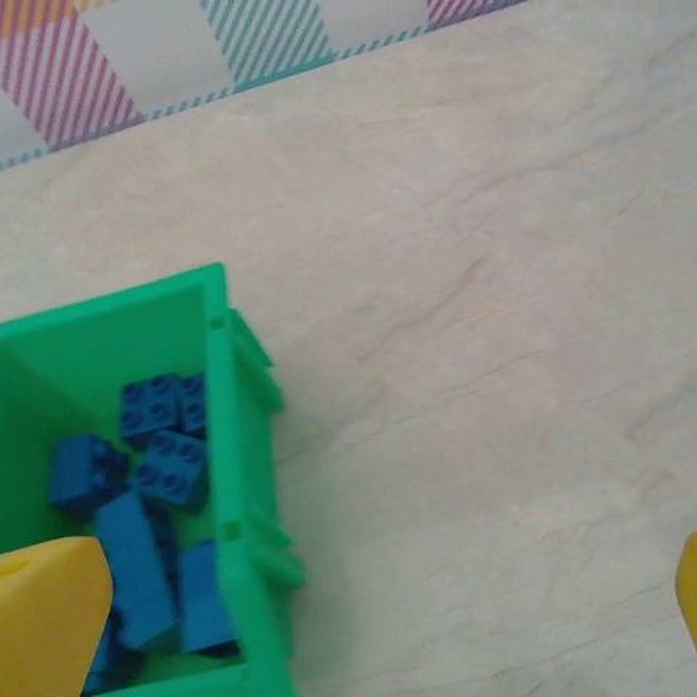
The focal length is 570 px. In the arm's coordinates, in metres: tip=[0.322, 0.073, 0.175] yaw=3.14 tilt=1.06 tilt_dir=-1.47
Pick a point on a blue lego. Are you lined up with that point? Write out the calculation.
Blue lego: pixel (90, 471)
Where the gripper would land if lowered vertically: (466, 661)
Error right in the image ≈ -0.165 m
Error up in the image ≈ 0.079 m
Image right, in the arm's axes = (cos(yaw), sin(yaw)) = (cos(3.14), sin(3.14)) = (-1.000, 0.002)
Image up, in the arm's axes = (-sin(yaw), cos(yaw)) = (-0.002, -1.000)
Move = error right × image right + error up × image up = -0.165 × (-1.000, 0.002) + 0.079 × (-0.002, -1.000) = (0.165, -0.079) m
Target = tip + move = (0.322, 0.073) + (0.165, -0.079) = (0.487, -0.006) m
Length of the move = √(0.165² + (-0.079)²) = 0.183 m
Lined up (within 0.02 m)? 0.183 ≥ 0.02, so no
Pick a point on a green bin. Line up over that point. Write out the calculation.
Green bin: pixel (48, 373)
Where the gripper would land if lowered vertically: (466, 661)
Error right in the image ≈ -0.190 m
Error up in the image ≈ 0.125 m
Image right, in the arm's axes = (cos(yaw), sin(yaw)) = (cos(3.14), sin(3.14)) = (-1.000, 0.002)
Image up, in the arm's axes = (-sin(yaw), cos(yaw)) = (-0.002, -1.000)
Move = error right × image right + error up × image up = -0.190 × (-1.000, 0.002) + 0.125 × (-0.002, -1.000) = (0.190, -0.125) m
Target = tip + move = (0.322, 0.073) + (0.190, -0.125) = (0.512, -0.052) m
Length of the move = √(0.190² + (-0.125)²) = 0.227 m
Lined up already (within 0.02 m)? 0.227 ≥ 0.02, so no
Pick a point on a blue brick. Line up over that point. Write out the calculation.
Blue brick: pixel (172, 475)
Where the gripper would land if lowered vertically: (466, 661)
Error right in the image ≈ -0.127 m
Error up in the image ≈ 0.077 m
Image right, in the arm's axes = (cos(yaw), sin(yaw)) = (cos(3.14), sin(3.14)) = (-1.000, 0.002)
Image up, in the arm's axes = (-sin(yaw), cos(yaw)) = (-0.002, -1.000)
Move = error right × image right + error up × image up = -0.127 × (-1.000, 0.002) + 0.077 × (-0.002, -1.000) = (0.127, -0.077) m
Target = tip + move = (0.322, 0.073) + (0.127, -0.077) = (0.449, -0.004) m
Length of the move = √(0.127² + (-0.077)²) = 0.149 m
Lined up already (within 0.02 m)? 0.149 ≥ 0.02, so no
